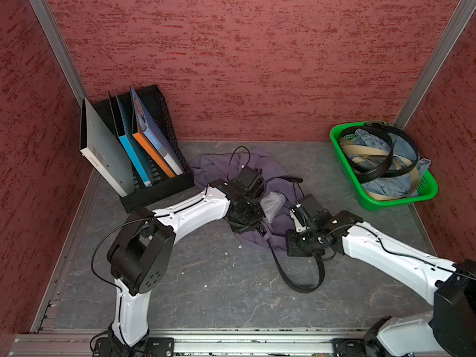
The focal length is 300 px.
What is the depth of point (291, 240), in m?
0.77
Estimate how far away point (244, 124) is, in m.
1.20
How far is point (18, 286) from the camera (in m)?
0.79
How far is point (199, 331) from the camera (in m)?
0.81
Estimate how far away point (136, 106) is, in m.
0.92
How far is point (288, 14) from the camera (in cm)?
86.2
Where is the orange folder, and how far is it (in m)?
(148, 149), 0.896 m
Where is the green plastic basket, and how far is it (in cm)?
(427, 187), 101.2 cm
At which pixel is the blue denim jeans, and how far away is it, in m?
(388, 164), 0.988 m
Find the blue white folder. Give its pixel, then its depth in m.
(146, 122), 0.851 m
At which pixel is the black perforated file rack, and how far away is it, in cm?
(140, 118), 88.0 cm
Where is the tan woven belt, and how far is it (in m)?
(345, 144), 1.147 m
